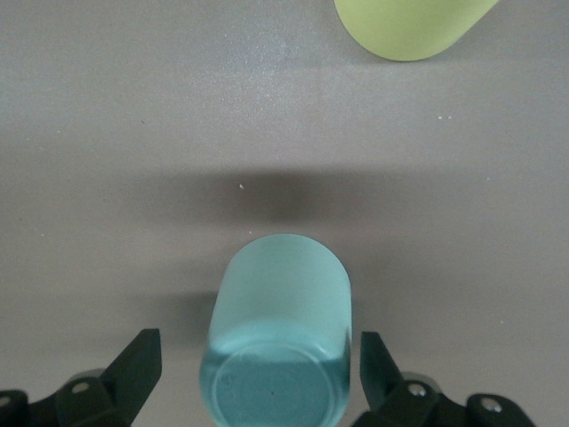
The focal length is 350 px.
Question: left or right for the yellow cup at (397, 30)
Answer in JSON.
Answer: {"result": "right"}

